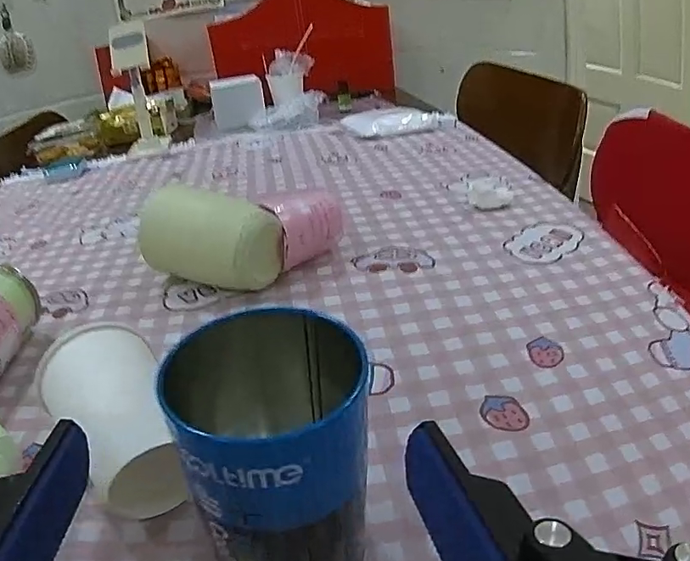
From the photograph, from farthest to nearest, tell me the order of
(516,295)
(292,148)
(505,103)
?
(505,103)
(292,148)
(516,295)

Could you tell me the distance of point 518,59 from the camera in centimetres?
136.6

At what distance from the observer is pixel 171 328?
37.5 centimetres

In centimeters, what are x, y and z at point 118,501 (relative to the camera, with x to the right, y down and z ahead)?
(-10.0, 10.1, 20.7)

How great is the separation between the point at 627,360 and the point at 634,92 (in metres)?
2.18

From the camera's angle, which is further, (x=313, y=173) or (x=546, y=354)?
(x=313, y=173)

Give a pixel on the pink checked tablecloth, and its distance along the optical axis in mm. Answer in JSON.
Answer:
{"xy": [545, 418], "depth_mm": 280}

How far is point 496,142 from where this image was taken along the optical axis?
96.7 centimetres

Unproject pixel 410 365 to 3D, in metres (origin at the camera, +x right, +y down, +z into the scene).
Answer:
(0.042, 0.053, 0.330)

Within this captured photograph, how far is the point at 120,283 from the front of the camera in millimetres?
442

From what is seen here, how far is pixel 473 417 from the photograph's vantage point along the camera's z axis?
0.29 meters

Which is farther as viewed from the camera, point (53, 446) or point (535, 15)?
point (535, 15)

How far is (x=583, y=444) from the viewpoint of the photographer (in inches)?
10.26

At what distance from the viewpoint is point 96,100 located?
4.078ft

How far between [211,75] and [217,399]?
1.27 metres

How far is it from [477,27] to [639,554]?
1.40 metres

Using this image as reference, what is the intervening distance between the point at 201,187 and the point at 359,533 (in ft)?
1.82

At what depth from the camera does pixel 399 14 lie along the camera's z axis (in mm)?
1266
